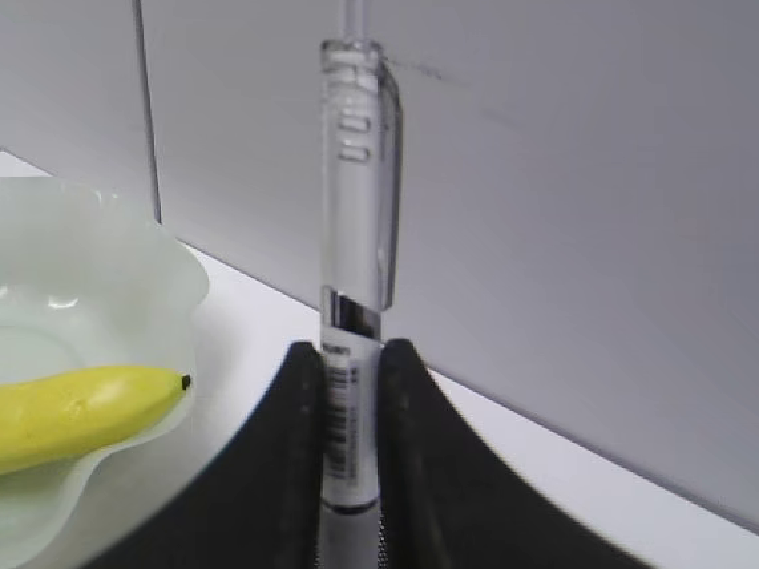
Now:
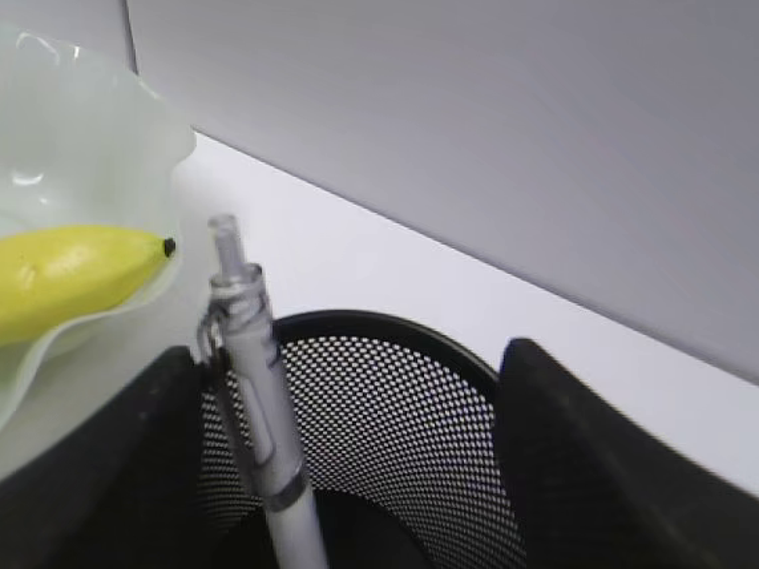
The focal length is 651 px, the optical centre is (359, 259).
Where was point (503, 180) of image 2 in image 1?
[457, 316]
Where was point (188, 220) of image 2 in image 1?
[196, 339]
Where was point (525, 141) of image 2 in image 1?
[473, 290]
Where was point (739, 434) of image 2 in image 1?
[648, 537]
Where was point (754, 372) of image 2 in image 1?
[664, 483]
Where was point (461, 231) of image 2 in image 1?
[425, 353]
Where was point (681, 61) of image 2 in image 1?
[585, 246]
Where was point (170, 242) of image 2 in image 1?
[187, 378]
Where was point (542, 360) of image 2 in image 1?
on the gripper
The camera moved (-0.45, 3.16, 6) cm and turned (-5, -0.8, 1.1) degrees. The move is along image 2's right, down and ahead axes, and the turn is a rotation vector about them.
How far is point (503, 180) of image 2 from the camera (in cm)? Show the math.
Match in image 1: (457, 316)
Lens distortion: small
Without the rotation = (457, 316) rotated by (5, 0.8, -1.1) degrees = (466, 257)
Shift in y = 257 - 180 = 77 px
Pixels from centre = 257 - 259 = -2 px
Depth = (focal length · move down - pixels from centre · move ahead) / shift = (651 · 3.16 - (-2) · 6) / 77 = (2057.16 - (-12)) / 77 = 2069.16 / 77 = 26.9 cm
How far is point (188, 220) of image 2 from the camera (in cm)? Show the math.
Match in image 1: (196, 339)
Lens distortion: small
Without the rotation = (196, 339) rotated by (5, 0.8, -1.1) degrees = (208, 285)
Shift in y = 285 - 220 = 65 px
Pixels from centre = 285 - 259 = 26 px
Depth = (focal length · move down - pixels from centre · move ahead) / shift = (651 · 3.16 - 26 · 6) / 65 = (2057.16 - 156) / 65 = 1901.16 / 65 = 29.2 cm
